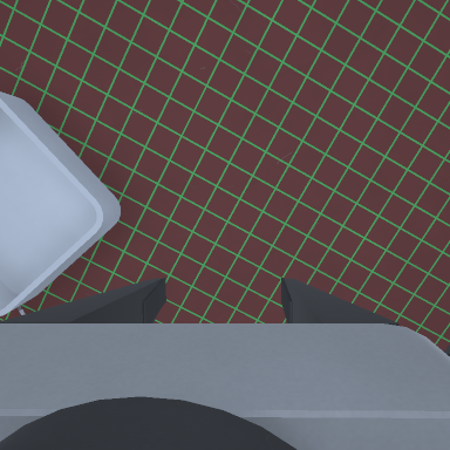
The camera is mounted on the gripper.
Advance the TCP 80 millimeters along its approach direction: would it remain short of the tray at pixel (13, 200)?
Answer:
Yes
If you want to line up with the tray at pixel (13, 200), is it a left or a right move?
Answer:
Left
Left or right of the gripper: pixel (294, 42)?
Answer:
Right
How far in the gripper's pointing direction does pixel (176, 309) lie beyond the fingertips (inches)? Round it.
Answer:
Approx. 8 inches
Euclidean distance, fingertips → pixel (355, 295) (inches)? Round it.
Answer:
Approx. 10 inches
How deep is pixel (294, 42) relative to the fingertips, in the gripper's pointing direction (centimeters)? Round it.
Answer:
Approx. 20 centimeters
